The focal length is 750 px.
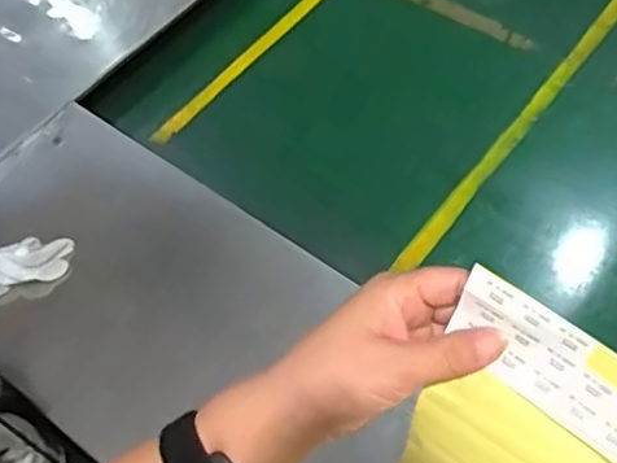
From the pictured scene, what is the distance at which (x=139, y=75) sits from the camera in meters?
0.98

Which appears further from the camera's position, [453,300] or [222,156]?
[222,156]

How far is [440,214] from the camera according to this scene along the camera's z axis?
79.9 centimetres

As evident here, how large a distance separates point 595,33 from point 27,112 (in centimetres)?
71.1

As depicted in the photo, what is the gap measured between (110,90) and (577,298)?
2.014ft

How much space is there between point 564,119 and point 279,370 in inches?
23.74

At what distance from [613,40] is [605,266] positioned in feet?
1.08

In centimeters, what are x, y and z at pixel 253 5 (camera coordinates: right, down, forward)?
(-7.2, -30.8, 105.4)

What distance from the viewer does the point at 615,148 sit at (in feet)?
2.64

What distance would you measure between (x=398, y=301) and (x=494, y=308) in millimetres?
46

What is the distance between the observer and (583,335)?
1.059ft

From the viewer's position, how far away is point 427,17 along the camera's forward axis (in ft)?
3.18

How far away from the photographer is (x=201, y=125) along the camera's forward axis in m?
0.94

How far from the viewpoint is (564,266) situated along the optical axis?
0.73m

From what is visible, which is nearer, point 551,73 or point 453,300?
point 453,300

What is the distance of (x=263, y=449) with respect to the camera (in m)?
0.36

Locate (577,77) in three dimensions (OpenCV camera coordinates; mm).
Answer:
(322, -185, 874)

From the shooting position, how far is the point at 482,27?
946 millimetres

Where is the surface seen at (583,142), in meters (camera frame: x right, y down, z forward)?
(0.309, -0.101, 0.815)
